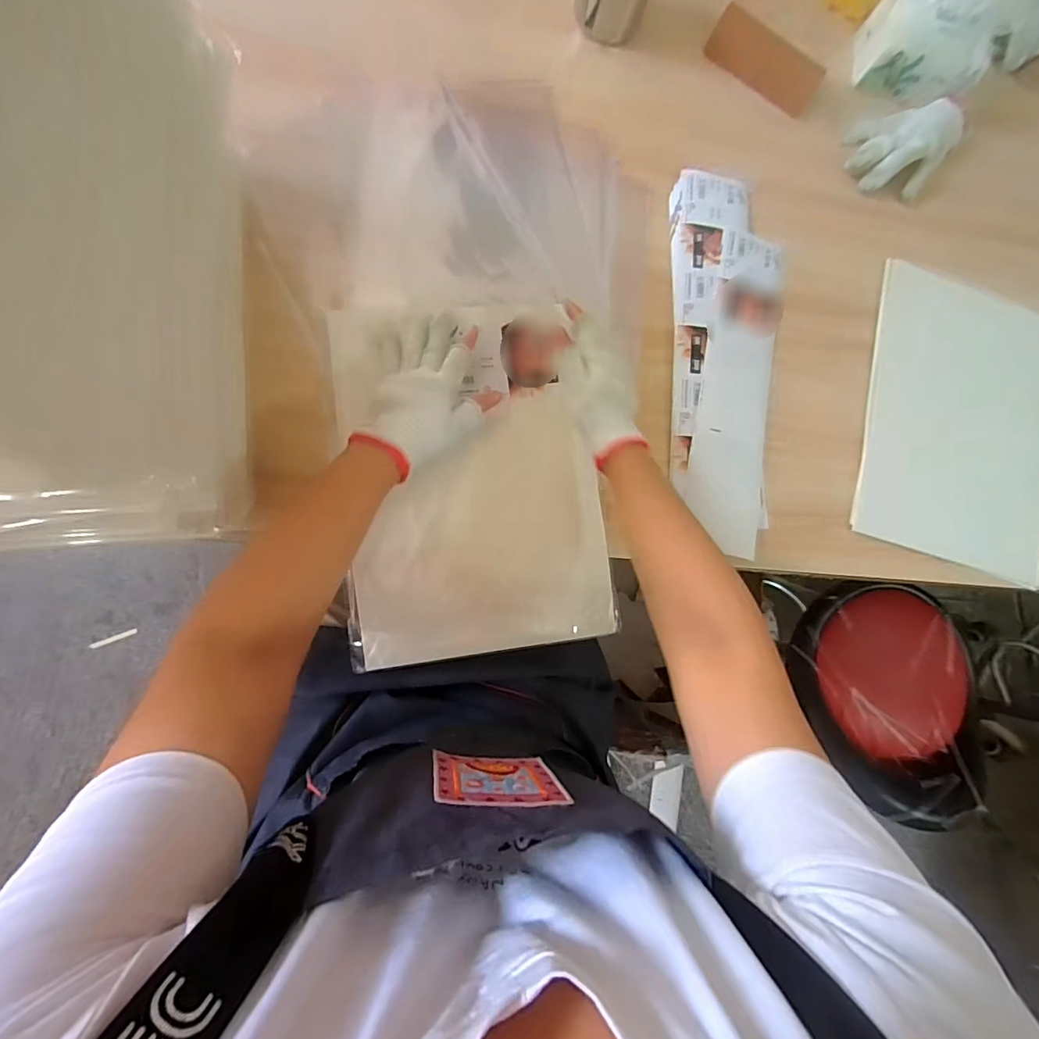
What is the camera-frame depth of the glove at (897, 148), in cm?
63.1
